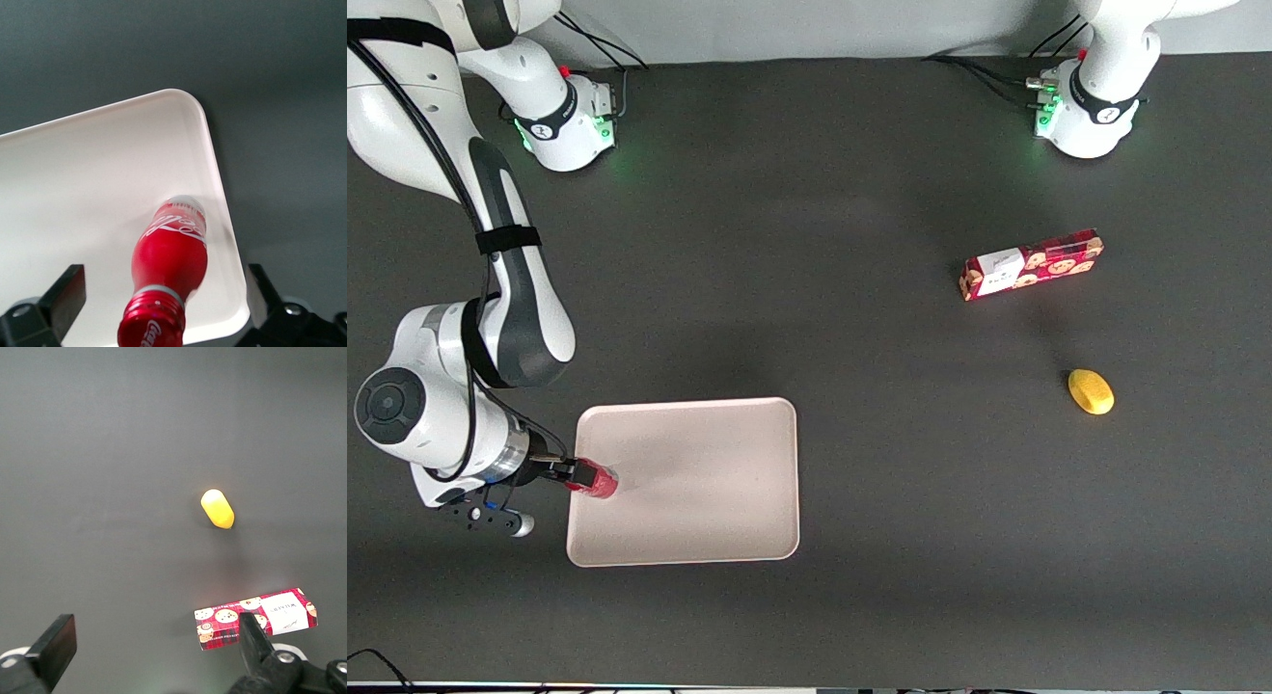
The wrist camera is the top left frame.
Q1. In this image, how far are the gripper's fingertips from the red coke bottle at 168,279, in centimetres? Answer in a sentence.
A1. Measured from the fingertips, the red coke bottle at 168,279 is 1.3 centimetres away.

